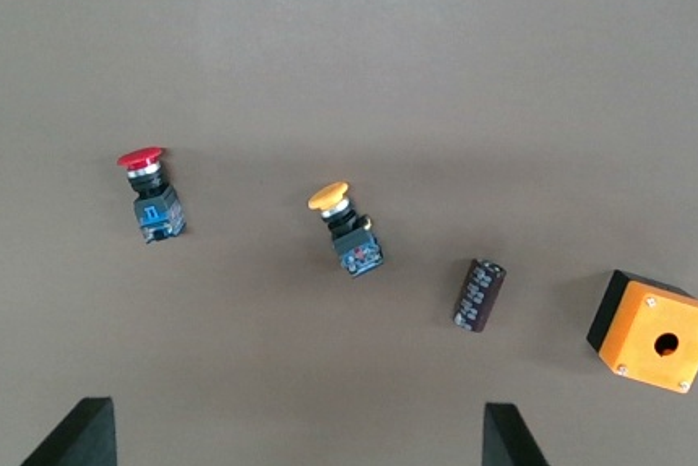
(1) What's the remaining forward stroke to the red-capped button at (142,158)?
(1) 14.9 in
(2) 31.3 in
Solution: 1
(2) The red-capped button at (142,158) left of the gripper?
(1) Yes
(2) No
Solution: 1
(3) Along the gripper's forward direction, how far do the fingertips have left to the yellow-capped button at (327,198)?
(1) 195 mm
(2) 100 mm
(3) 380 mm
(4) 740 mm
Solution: 3
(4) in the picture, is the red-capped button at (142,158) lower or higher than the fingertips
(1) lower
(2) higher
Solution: 2
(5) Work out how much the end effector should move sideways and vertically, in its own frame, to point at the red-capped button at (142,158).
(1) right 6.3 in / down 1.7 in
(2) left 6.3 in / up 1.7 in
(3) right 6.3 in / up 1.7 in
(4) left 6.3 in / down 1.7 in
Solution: 2
